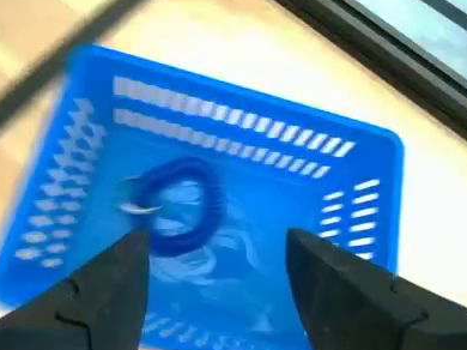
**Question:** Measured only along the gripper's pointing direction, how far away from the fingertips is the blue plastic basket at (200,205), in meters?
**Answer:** 0.10 meters

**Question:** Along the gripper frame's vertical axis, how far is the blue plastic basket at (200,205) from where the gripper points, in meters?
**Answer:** down 0.03 meters

